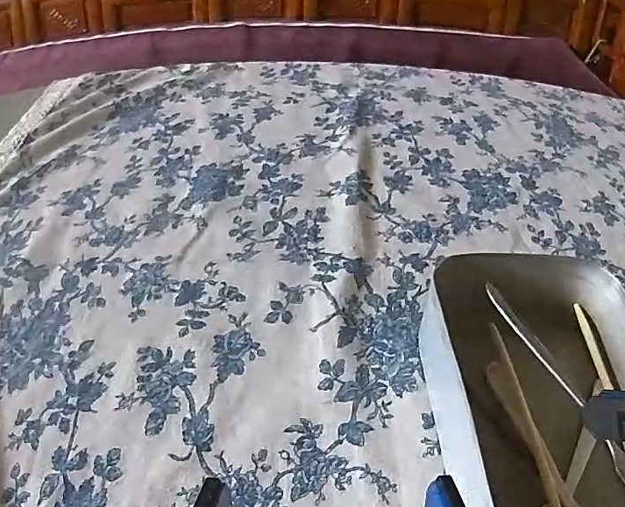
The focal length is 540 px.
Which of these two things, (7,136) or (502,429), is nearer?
(502,429)

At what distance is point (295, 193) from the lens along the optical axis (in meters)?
0.430

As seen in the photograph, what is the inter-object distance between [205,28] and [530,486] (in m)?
1.154

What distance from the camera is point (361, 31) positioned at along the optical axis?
1.115 metres

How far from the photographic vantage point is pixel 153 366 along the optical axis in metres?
0.298

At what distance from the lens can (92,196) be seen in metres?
0.430

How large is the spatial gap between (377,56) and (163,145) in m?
0.629

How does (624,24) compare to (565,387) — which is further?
(624,24)

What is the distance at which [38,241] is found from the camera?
38.5 cm

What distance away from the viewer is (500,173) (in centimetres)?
47.1

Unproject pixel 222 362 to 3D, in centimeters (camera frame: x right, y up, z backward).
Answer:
(-5.2, -6.1, -30.1)

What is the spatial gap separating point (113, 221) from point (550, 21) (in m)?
1.222

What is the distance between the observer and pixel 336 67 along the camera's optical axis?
647mm

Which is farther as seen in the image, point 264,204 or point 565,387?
point 264,204

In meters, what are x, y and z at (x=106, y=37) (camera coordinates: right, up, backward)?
(-0.478, 0.528, -1.139)

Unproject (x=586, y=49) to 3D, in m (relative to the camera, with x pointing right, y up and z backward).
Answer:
(0.647, 0.527, -1.129)

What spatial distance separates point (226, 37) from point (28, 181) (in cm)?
73.7

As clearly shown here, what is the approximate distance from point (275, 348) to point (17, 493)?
16.9 cm

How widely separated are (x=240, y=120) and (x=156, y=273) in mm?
230

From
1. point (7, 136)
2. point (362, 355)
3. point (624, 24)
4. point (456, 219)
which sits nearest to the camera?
point (362, 355)

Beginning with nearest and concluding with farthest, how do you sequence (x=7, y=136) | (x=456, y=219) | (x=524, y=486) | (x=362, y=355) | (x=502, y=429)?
(x=524, y=486), (x=502, y=429), (x=362, y=355), (x=456, y=219), (x=7, y=136)

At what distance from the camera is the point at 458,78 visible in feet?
2.125

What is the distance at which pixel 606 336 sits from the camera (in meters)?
0.295
